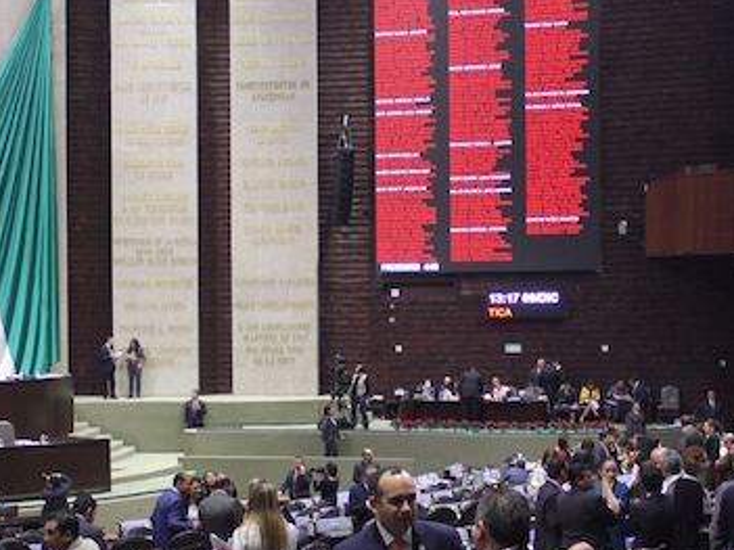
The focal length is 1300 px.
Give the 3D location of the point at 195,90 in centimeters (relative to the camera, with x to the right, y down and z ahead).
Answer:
(-300, -321, 2270)

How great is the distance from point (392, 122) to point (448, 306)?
3302 millimetres

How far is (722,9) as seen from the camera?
22471 millimetres

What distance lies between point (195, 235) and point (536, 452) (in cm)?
721

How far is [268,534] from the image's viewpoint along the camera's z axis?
588 centimetres

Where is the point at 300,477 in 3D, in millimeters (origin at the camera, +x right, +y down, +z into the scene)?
(-818, 2493, 15857)

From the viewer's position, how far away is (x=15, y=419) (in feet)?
58.5

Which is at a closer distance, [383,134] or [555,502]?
[555,502]

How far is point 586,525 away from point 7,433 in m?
9.84

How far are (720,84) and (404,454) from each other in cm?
829

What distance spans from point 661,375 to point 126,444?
9.05m

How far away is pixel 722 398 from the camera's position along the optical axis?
22.2m

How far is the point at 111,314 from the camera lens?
22.5m

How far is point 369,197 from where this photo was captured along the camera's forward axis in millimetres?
22737

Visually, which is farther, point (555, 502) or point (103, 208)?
point (103, 208)

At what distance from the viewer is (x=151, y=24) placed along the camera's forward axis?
74.5 ft

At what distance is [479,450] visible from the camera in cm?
1961

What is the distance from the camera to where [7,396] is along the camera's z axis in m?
17.7

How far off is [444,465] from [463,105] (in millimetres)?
6297

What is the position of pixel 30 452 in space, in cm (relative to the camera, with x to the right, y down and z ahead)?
(-423, 223, 1594)

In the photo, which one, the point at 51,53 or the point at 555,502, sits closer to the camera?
the point at 555,502
